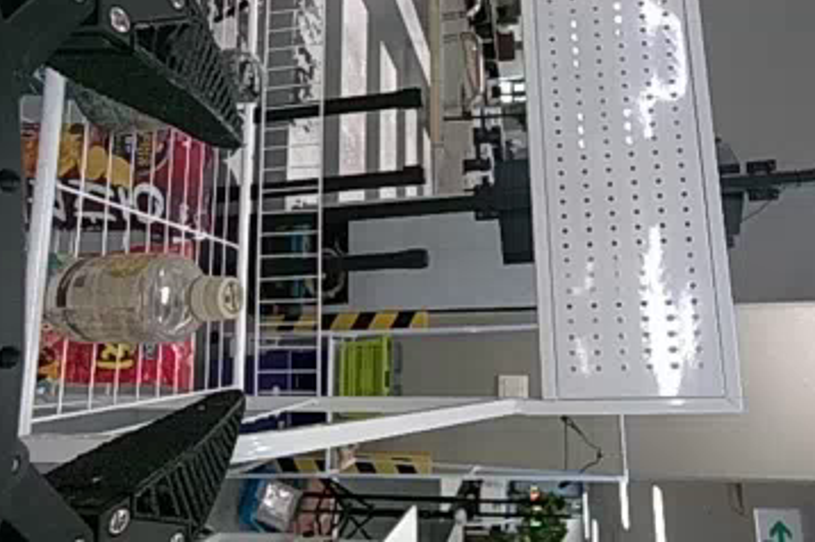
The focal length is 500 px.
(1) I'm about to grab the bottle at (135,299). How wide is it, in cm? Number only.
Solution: 6.0
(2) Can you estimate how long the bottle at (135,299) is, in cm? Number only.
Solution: 12.9
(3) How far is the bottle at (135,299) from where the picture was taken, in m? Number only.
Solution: 0.319
